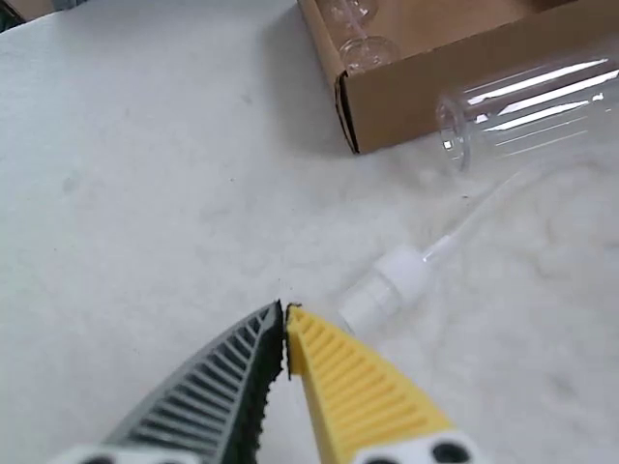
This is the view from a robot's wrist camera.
- What is the true 3D distance from the spot at pixel 191,342 to the spot at pixel 514,179? No need to be exact.
- 17 cm.
- Given the spot at pixel 280,405 and the spot at pixel 577,155, return the one farther from the camera.
- The spot at pixel 577,155.
- Could you estimate how much farther the spot at pixel 104,209 is from the camera than the spot at pixel 514,179? No need to be exact.
- 6 cm.
- In this picture, how far from the camera is the spot at pixel 191,342? No need to be exact.
- 20 cm.
- I want to know how far the spot at pixel 365,412 is from the camera. No need to be exact.
- 9 cm.
- I'd like to know the distance between the spot at pixel 577,155 and the spot at pixel 88,20. No need to be exact.
- 39 cm.
